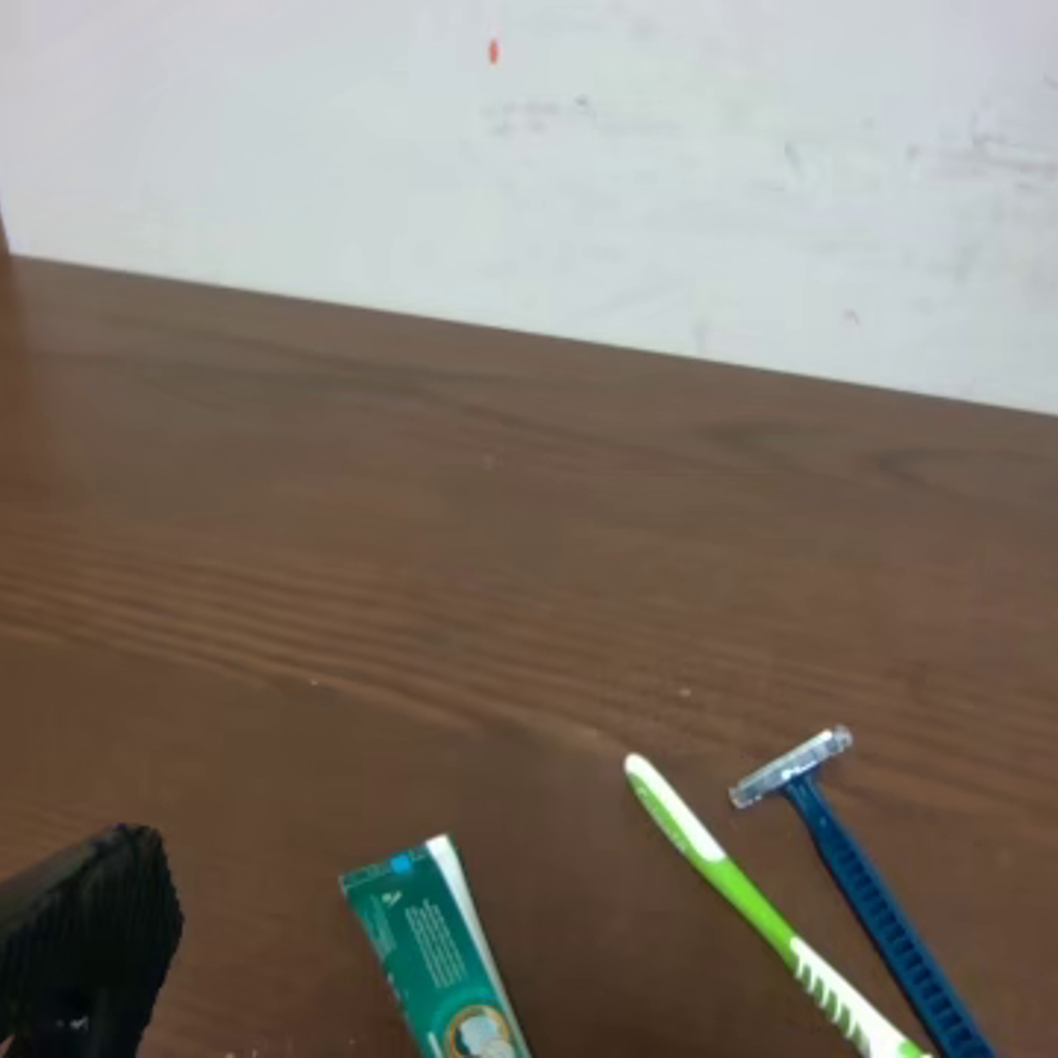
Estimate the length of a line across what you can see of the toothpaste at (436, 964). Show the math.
Physical size ≈ 2.7 cm
Endpoints: (388, 984), (489, 944)
Size in pixels = √((489 - 388)² + (984 - 944)²) = 109 px
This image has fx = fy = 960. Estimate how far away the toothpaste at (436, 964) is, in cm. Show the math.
Distance from the camera = focal length · physical size / size in pixels = 960 · 2.7 / 109 = 23.8 cm
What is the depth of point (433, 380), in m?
0.560
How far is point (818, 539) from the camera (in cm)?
45.1
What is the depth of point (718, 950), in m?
0.269
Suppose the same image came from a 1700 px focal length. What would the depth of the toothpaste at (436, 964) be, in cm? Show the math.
Distance from the camera = focal length · physical size / size in pixels = 1700 · 2.7 / 109 = 42.1 cm
